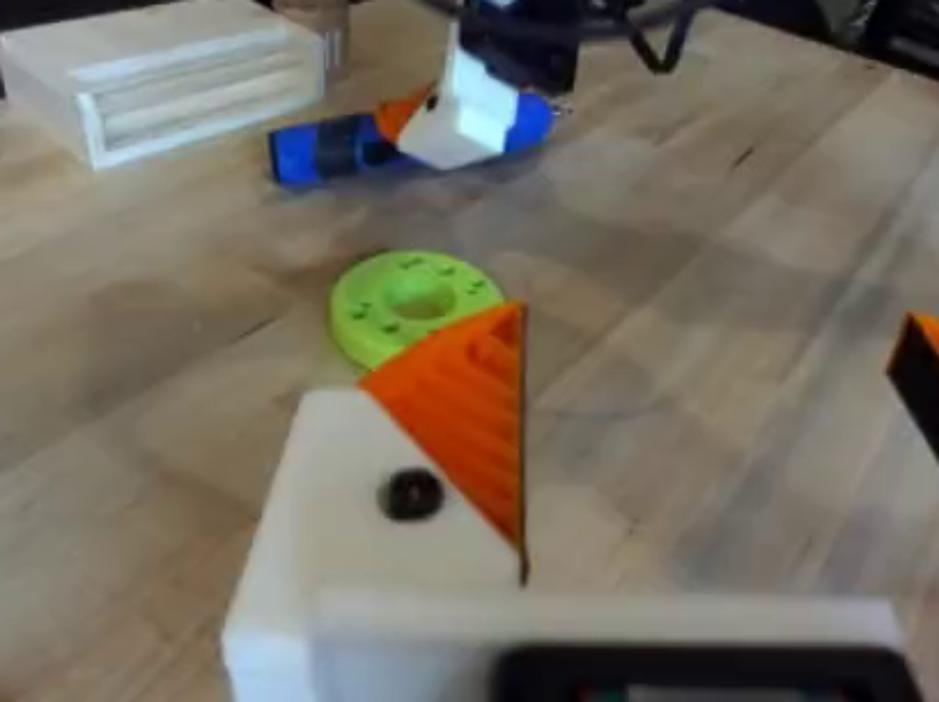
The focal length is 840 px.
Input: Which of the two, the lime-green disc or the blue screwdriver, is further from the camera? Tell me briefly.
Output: The blue screwdriver is further away.
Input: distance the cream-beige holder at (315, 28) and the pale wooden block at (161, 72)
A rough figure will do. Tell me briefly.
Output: Straight line: 13 centimetres.
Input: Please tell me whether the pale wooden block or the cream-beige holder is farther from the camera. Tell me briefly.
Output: The cream-beige holder is the farther one.
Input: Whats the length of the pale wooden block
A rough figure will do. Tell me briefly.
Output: Around 24 centimetres long.
